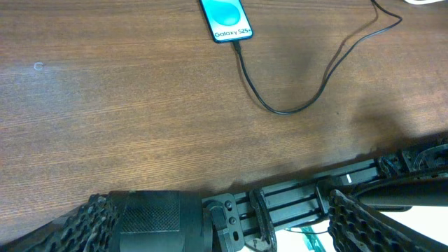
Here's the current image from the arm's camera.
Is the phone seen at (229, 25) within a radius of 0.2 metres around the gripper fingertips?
no
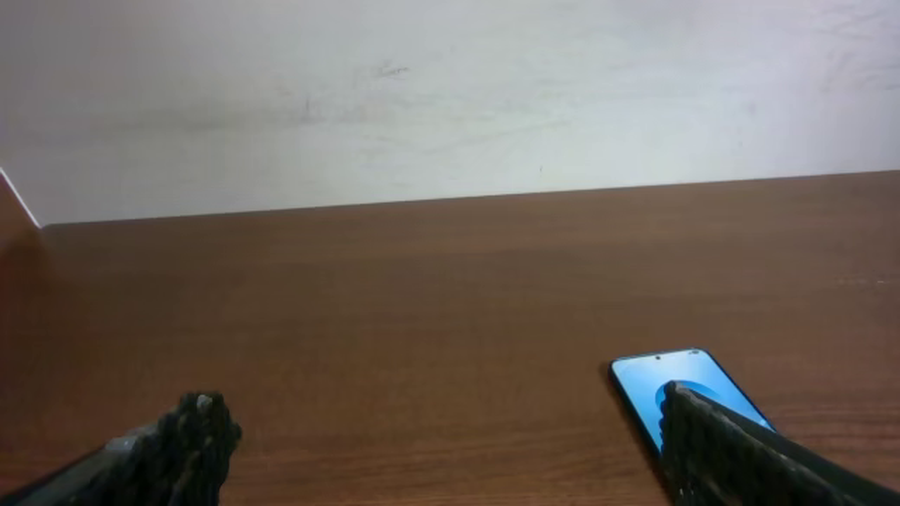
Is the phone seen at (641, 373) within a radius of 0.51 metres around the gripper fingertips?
yes
